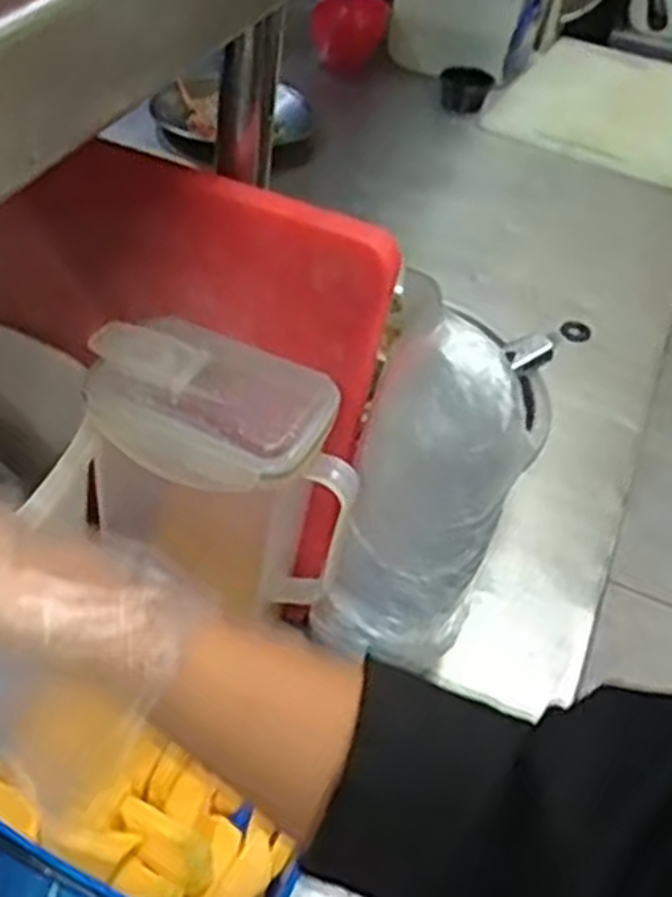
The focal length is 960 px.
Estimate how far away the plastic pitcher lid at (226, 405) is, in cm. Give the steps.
Opposite edges: (88, 341), (328, 434)
Real size ≈ 13.8 cm
Size in the image = √((328 − 88)² + (434 − 341)²) = 257 px
Depth = focal length × real size / size in the image = 960 × 13.8 / 257 = 51.5 cm
